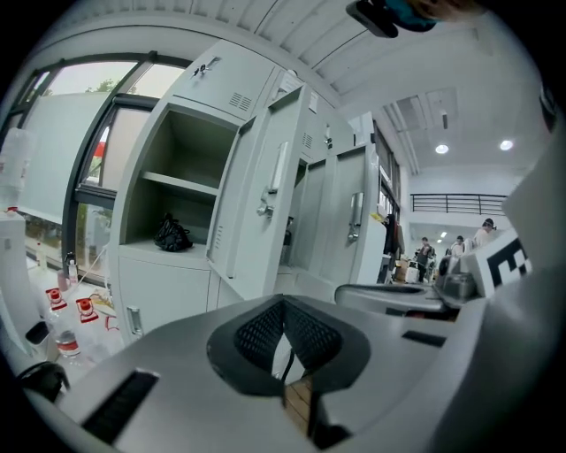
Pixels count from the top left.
<question>Of the surface at 300,187 and the black bag at 172,234, which one is farther from the camera?</question>
<answer>The surface at 300,187.</answer>
<question>camera to the surface at 393,135 distance pls
Don't use digits.</question>
<answer>Three hundred sixteen centimetres.</answer>
<question>How much distance separates the camera from the surface at 373,136? Don't use digits.</question>
<answer>One hundred ninety-two centimetres.</answer>
<question>whats closer to the camera the surface at 178,199 or the surface at 292,185</question>
<answer>The surface at 292,185.</answer>
